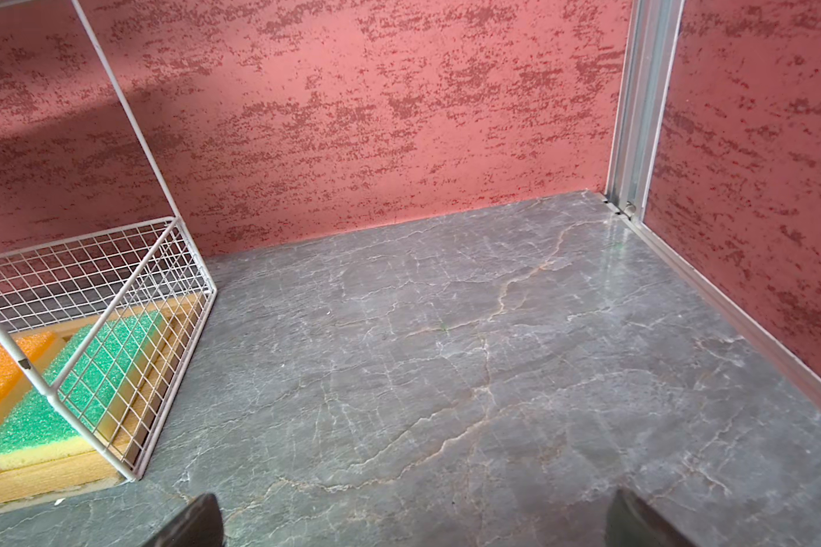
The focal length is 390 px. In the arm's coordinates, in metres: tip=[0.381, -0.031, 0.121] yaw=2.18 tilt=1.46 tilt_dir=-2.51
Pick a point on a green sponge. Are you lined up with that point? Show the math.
Green sponge: pixel (35, 438)
Spot straight below the gripper: below the picture
Offset right in the picture ≈ -0.241 m
Offset up in the picture ≈ 0.107 m
Picture right, in the arm's axes = (cos(yaw), sin(yaw)) = (cos(2.18), sin(2.18)) = (-0.572, 0.820)
Picture up, in the arm's axes = (-sin(yaw), cos(yaw)) = (-0.820, -0.572)
Move = offset right × picture right + offset up × picture up = -0.241 × (-0.572, 0.820) + 0.107 × (-0.820, -0.572) = (0.050, -0.259) m
Goal = tip + move = (0.381, -0.031) + (0.050, -0.259) = (0.431, -0.290) m
Length of the move = √(0.050² + (-0.259)²) = 0.264 m
Lined up (within 0.02 m)? 0.264 ≥ 0.02, so no
